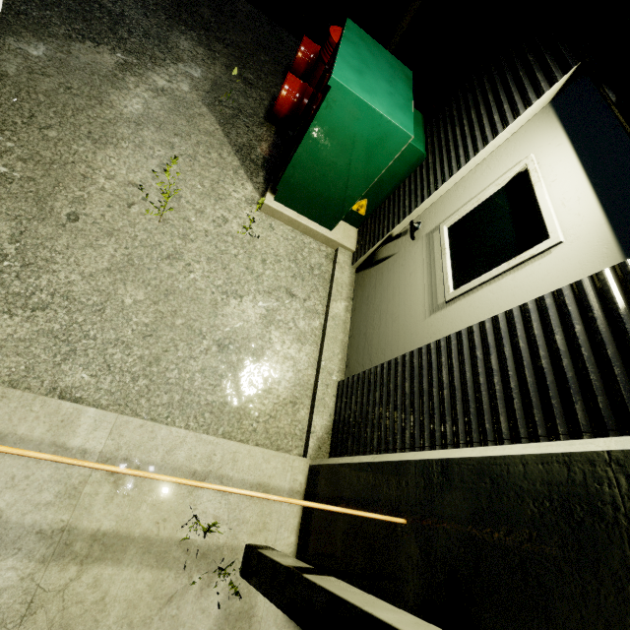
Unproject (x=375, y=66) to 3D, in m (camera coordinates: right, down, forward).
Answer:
(0.58, -2.38, 3.02)

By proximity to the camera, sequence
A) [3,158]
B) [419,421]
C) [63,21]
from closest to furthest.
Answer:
1. [419,421]
2. [3,158]
3. [63,21]

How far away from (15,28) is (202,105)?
175cm

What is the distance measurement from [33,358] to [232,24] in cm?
568

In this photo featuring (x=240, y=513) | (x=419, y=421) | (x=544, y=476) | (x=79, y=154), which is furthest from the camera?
(x=79, y=154)

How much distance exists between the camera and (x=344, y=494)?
2084mm

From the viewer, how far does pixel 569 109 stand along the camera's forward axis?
2000mm

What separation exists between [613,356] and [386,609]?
51.7 inches

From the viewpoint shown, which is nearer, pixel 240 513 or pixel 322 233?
pixel 240 513

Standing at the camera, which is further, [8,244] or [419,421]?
[8,244]

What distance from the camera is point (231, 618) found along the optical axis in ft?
6.53

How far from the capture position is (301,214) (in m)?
3.75

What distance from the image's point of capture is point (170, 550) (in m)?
1.98

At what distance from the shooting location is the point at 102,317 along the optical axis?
2.44m

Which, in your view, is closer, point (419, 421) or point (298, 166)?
point (419, 421)

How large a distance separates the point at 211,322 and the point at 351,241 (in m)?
2.09

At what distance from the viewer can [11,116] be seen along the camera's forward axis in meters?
2.71

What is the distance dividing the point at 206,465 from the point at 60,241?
2091mm

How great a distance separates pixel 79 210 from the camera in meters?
2.68

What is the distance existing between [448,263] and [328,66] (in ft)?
8.05

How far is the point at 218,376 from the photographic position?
2689 millimetres

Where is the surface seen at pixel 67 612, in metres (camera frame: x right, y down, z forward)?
(-1.31, 1.58, 1.67)

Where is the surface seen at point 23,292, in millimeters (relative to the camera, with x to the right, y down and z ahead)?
(-2088, -158, 2254)
